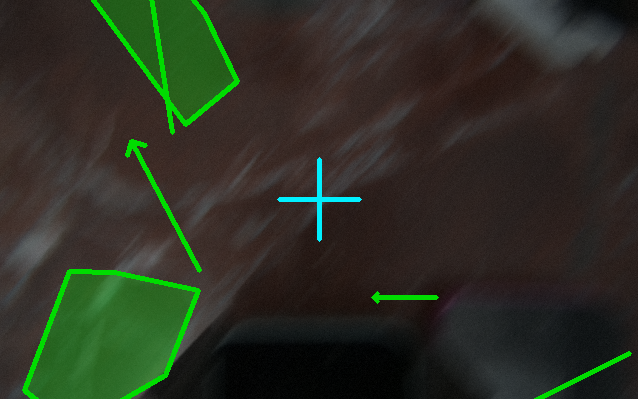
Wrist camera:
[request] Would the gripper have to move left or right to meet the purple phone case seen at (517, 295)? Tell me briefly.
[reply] Right, no doubt.
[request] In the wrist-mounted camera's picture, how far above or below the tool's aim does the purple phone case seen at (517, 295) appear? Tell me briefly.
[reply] Should be 0.7 in up.
